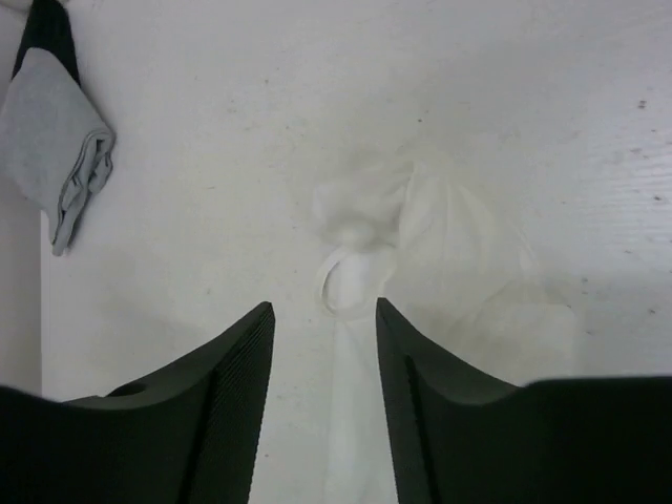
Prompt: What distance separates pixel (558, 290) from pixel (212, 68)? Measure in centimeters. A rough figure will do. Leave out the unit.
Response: 31

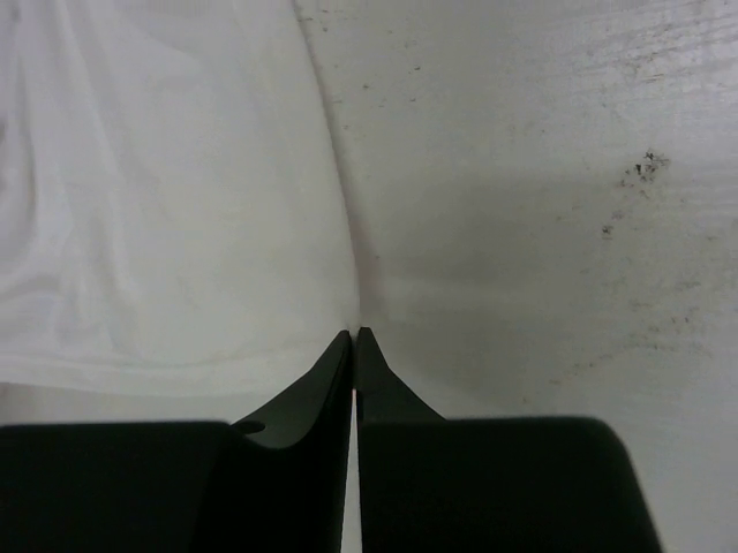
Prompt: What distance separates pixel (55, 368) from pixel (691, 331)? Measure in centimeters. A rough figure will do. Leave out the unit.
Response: 33

